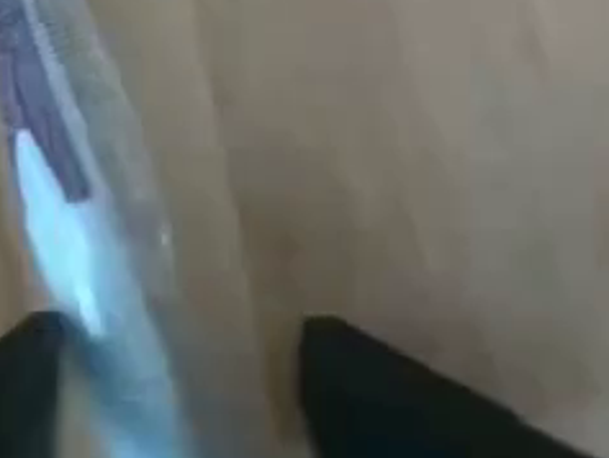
> Report the depth value at the surface at <440, 322>.
8.8 centimeters
> Give the depth of the surface at <546, 268> relative to the camera.
8.9 centimeters
> Give me the direct distance from the surface at <39, 376> to the surface at <546, 268>.
5.2 centimeters
> Any idea how far the surface at <163, 402> is from the surface at <165, 78>?
3.3 centimeters
